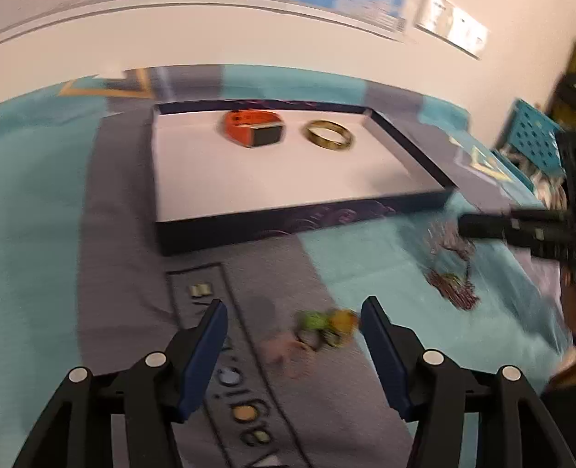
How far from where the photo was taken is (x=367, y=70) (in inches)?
17.35

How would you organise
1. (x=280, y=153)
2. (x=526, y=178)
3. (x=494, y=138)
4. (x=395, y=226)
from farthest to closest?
(x=494, y=138) > (x=526, y=178) > (x=280, y=153) > (x=395, y=226)

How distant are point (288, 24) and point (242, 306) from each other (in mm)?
396

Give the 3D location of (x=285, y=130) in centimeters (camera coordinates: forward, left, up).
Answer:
(32.2, 0.3, 12.3)

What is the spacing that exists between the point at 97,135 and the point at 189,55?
0.18 m

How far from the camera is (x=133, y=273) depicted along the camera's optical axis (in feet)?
0.54

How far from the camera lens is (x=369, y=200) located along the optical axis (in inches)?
8.67

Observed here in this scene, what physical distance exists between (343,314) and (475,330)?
0.12 m

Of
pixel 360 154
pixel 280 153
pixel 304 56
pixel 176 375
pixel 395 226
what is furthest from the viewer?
pixel 304 56

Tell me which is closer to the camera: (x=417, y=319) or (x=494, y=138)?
(x=417, y=319)

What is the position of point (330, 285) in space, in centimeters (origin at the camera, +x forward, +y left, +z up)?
(19.3, -2.9, -3.5)

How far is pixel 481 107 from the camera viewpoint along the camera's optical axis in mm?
613

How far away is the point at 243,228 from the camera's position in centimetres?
18.9

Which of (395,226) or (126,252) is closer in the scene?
(126,252)

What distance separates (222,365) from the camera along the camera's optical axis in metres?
0.14

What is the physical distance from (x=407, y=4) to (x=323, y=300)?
0.52 m

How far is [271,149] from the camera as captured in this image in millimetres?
289

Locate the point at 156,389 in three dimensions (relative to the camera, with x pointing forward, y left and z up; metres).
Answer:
(0.062, 0.035, -0.042)

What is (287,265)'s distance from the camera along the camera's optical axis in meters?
0.20

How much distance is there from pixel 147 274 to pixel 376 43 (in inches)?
19.64

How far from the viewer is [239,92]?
375 mm

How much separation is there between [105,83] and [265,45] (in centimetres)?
23.8

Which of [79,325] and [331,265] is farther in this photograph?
[331,265]
